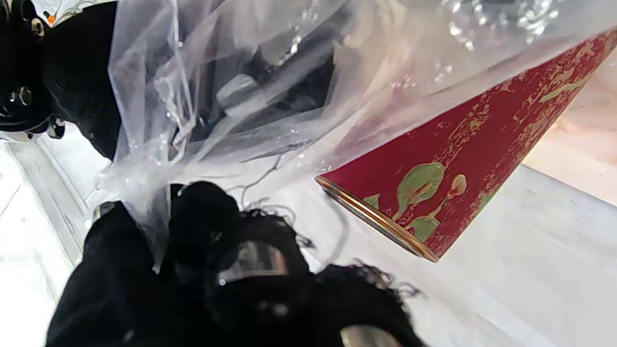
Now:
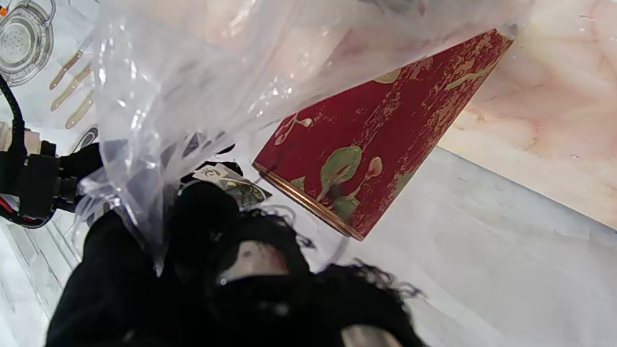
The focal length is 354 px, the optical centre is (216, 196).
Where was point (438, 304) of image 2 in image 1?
[506, 328]
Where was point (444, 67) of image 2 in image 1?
[540, 77]
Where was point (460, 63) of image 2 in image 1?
[558, 72]
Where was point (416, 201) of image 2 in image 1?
[480, 214]
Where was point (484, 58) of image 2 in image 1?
[584, 67]
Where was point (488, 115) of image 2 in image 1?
[571, 125]
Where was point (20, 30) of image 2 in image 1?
hidden
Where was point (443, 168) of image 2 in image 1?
[511, 180]
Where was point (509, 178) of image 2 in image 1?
[588, 193]
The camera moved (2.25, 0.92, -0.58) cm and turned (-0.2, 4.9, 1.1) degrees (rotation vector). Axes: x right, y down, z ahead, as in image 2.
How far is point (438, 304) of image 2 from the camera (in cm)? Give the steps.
In image 1: (506, 328)
Lens distortion: small
With the camera's turn undone = (506, 328) rotated by (0.2, -4.9, -1.1) degrees = (461, 313)
Shift in x = 461 - 438 = 23 px
Pixels from centre = 461 - 216 = 245 px
Depth = (focal length * move right - pixels from centre * move ahead) / shift = (354 * 2.25 - 245 * (-0.58)) / 23 = (796.5 - (-142.1)) / 23 = 938.6 / 23 = 40.8 cm
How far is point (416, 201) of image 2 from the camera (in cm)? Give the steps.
In image 1: (480, 214)
Lens distortion: small
With the camera's turn undone = (480, 214) rotated by (0.2, -4.9, -1.1) degrees = (436, 207)
Shift in x = 436 - 416 = 20 px
Pixels from centre = 436 - 216 = 220 px
Depth = (focal length * move right - pixels from centre * move ahead) / shift = (354 * 2.25 - 220 * (-0.58)) / 20 = (796.5 - (-127.6)) / 20 = 924.1 / 20 = 46.2 cm
